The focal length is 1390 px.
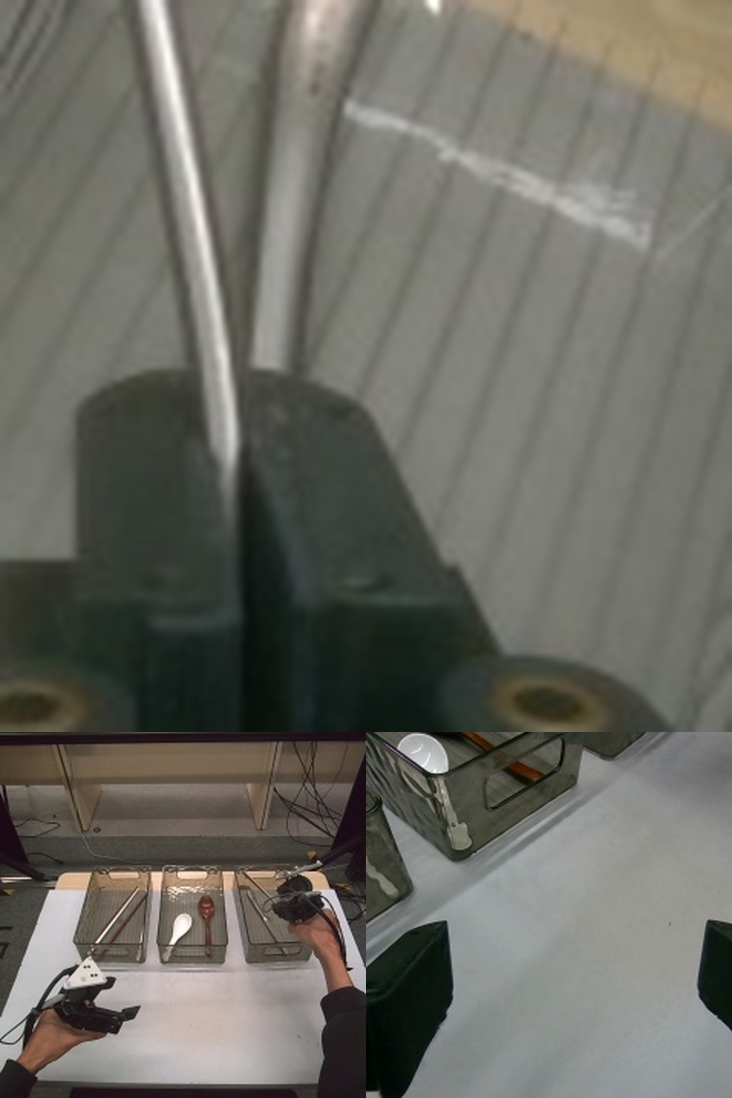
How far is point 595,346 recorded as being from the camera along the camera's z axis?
0.268 m

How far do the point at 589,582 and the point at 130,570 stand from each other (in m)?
0.176

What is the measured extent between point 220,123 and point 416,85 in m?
0.042

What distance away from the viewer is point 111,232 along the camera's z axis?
9.73 inches

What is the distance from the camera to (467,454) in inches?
9.85

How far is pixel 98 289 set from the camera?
0.242 m

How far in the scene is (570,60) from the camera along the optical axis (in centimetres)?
29.6

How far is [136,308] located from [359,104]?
0.065m

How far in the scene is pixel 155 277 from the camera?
24.6 centimetres

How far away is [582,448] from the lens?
10.15 inches

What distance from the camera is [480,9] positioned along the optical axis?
0.294m

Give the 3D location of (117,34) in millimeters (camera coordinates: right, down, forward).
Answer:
(-48, -64, 266)

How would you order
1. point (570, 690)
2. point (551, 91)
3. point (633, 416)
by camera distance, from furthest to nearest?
point (551, 91) > point (633, 416) > point (570, 690)

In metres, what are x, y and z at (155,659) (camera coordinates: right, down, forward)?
(-0.012, 0.016, 0.075)

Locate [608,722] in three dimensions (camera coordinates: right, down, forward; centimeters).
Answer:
(1.2, 1.8, 7.3)

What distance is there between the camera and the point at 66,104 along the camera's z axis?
25.5 centimetres

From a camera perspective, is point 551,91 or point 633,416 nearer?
point 633,416

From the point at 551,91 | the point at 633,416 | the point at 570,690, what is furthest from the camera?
the point at 551,91

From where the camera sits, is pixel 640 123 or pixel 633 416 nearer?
pixel 633 416

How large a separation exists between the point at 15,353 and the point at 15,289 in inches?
0.49
